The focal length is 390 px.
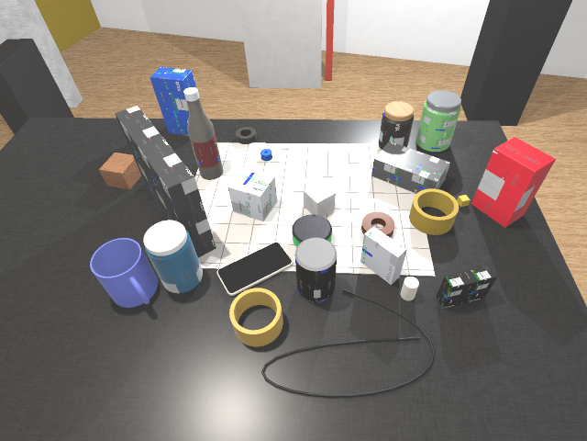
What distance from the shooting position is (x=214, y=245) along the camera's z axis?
0.834 m

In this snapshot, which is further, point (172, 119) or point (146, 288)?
point (172, 119)

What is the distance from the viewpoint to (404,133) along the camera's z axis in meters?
0.982

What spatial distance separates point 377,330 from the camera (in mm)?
703

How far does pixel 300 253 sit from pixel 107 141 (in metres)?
0.761

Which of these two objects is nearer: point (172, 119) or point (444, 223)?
point (444, 223)

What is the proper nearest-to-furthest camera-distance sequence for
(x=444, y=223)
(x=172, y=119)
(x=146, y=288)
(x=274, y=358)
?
(x=274, y=358) → (x=146, y=288) → (x=444, y=223) → (x=172, y=119)

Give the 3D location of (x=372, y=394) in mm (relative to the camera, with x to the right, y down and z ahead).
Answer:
(127, 279, 626)

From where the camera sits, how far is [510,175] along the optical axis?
0.781 meters

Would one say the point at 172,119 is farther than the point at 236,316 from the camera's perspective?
Yes

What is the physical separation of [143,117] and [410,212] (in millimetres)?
615

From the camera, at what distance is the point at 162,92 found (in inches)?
41.01

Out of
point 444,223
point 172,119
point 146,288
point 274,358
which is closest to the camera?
point 274,358

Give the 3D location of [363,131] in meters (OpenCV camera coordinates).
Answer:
(0.200, -0.252, 1.109)

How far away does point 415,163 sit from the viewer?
918 mm

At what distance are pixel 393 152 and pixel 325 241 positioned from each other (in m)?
0.371

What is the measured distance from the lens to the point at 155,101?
8.885 feet

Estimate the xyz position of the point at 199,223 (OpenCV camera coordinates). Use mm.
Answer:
(-185, 6, 769)

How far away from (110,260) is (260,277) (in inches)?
11.61

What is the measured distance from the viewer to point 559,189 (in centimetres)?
196.4

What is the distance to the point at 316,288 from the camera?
0.707 m

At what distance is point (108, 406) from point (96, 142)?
77.1 cm

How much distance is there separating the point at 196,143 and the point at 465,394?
29.06 inches
